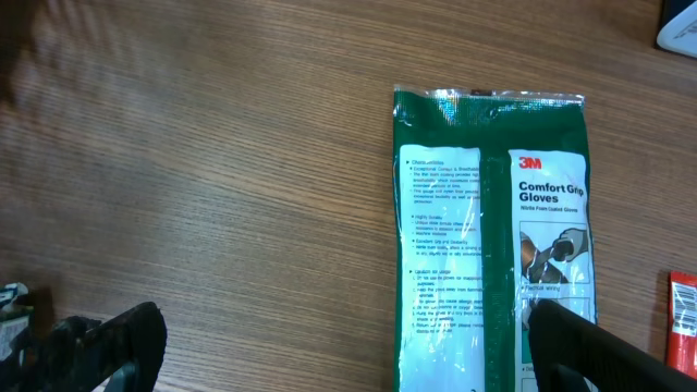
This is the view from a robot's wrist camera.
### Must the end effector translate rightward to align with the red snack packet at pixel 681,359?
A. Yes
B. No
A.

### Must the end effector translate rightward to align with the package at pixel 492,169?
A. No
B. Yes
B.

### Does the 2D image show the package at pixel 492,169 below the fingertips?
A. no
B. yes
A.

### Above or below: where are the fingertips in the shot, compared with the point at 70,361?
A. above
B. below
A.

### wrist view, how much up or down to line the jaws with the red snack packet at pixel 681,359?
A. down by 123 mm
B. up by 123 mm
A.

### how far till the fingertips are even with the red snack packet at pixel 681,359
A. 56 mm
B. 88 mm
B.

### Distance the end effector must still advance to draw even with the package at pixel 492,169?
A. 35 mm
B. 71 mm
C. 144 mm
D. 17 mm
C.

